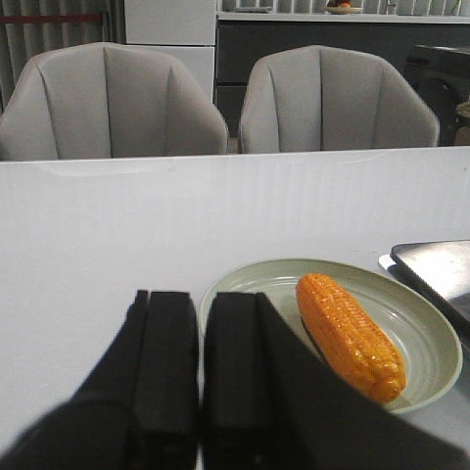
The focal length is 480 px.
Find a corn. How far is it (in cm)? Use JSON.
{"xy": [359, 352], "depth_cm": 32.7}
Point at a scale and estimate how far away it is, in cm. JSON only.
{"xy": [466, 276], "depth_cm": 43.0}
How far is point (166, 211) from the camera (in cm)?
64.9
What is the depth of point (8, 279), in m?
0.482
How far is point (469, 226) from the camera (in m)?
0.621
